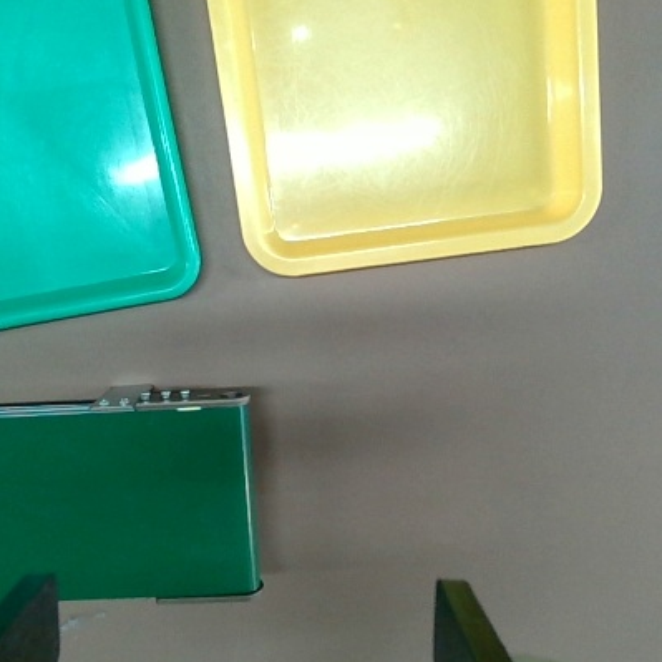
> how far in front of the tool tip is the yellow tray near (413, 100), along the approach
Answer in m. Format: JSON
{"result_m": 0.341}
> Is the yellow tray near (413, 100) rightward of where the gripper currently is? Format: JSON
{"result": true}
